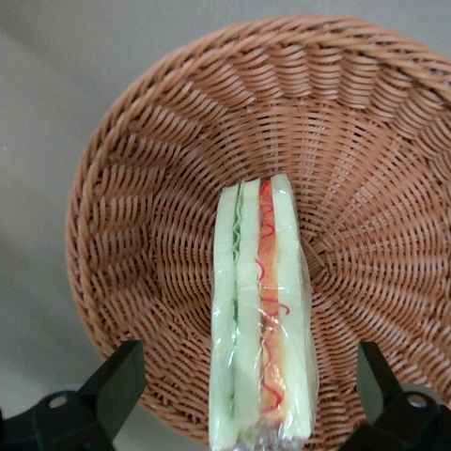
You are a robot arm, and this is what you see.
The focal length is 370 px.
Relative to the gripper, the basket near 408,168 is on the right.
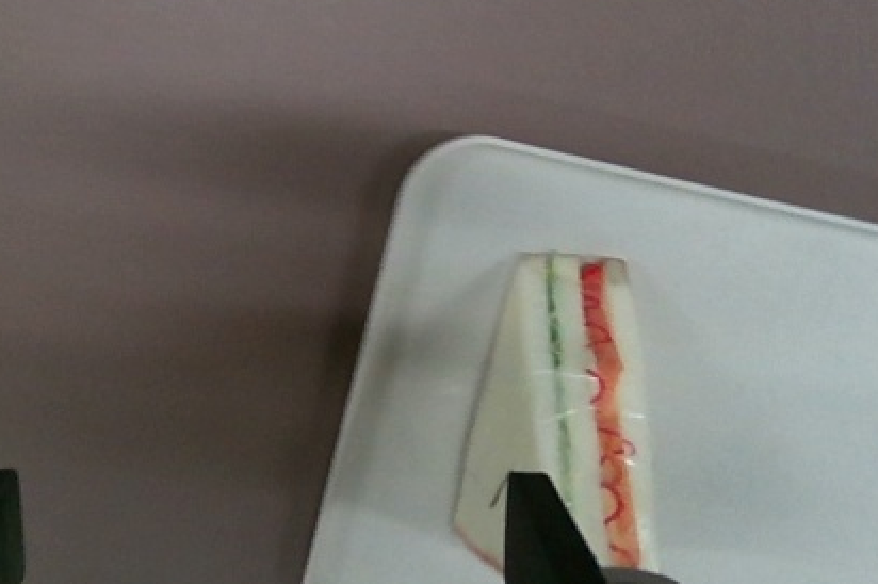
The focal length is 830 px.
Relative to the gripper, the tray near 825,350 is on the right.
